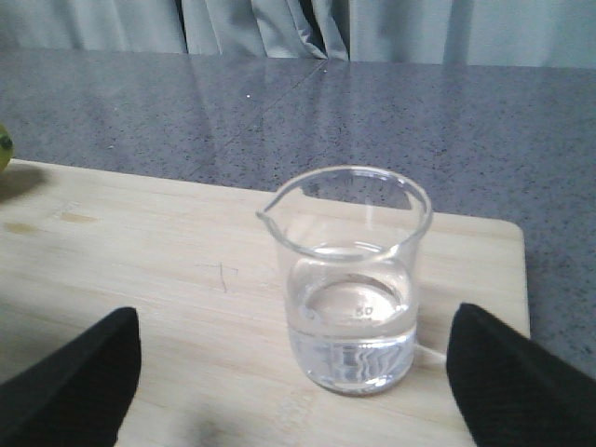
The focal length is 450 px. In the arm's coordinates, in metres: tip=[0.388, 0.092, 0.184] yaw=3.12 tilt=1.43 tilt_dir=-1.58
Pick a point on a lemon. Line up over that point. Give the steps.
Lemon: at (6, 149)
Where the gripper would land: (319, 436)
Gap right in the picture ≈ -0.173 m
Gap up in the picture ≈ 0.174 m
Picture right, in the arm's axes = (cos(yaw), sin(yaw)) = (cos(3.12), sin(3.12)) = (-1.000, 0.022)
Picture up, in the arm's axes = (-sin(yaw), cos(yaw)) = (-0.022, -1.000)
Move = gap right × picture right + gap up × picture up = -0.173 × (-1.000, 0.022) + 0.174 × (-0.022, -1.000) = (0.169, -0.178) m
Target = tip + move = (0.388, 0.092) + (0.169, -0.178) = (0.557, -0.086) m
Distance to move = √(0.169² + (-0.178)²) = 0.245 m
Lined up before moving (within 0.02 m)? 0.245 ≥ 0.02, so no
